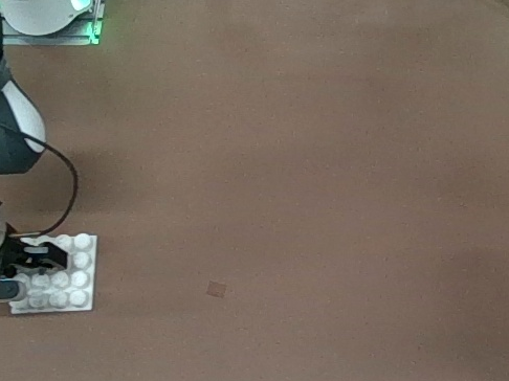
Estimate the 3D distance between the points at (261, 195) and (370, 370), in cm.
35.1
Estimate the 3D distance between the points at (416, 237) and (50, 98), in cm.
69.8
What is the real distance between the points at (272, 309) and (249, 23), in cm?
54.9
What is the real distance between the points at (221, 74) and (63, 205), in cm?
36.5
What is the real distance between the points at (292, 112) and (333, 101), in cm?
7.7
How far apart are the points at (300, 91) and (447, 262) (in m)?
0.408
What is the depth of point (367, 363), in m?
1.072
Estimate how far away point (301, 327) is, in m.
1.095
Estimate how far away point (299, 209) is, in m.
1.157
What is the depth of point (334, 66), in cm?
123.6
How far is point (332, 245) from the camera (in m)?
1.140
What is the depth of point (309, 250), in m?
1.136
